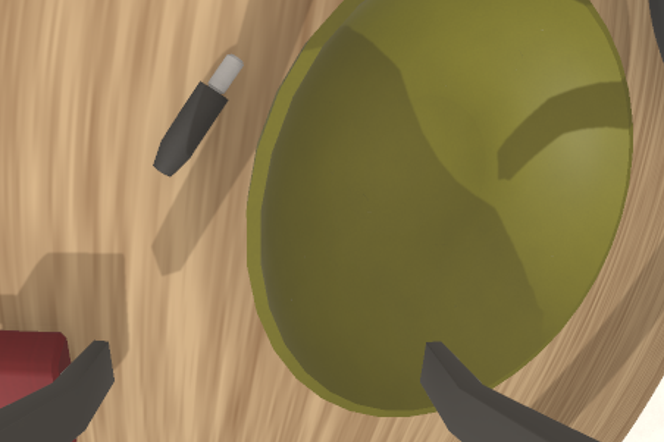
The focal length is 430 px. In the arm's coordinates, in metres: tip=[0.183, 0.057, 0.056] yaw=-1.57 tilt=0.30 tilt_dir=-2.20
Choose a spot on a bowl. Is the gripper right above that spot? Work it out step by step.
Bowl: at (438, 176)
Going straight down, the gripper lands at: (246, 313)
Offset right in the image ≈ 0.068 m
Offset up in the image ≈ 0.046 m
Image right, in the arm's axes = (cos(yaw), sin(yaw)) = (cos(-1.57), sin(-1.57)) = (0.001, -1.000)
Image up, in the arm's axes = (-sin(yaw), cos(yaw)) = (1.000, 0.001)
Move = offset right × image right + offset up × image up = 0.068 × (0.001, -1.000) + 0.046 × (1.000, 0.001) = (0.046, -0.068) m
Goal = tip + move = (0.183, 0.057) + (0.046, -0.068) = (0.229, -0.011) m
Distance to move = √(0.046² + (-0.068)²) = 0.082 m
Lined up (within 0.02 m)? 0.082 ≥ 0.02, so no
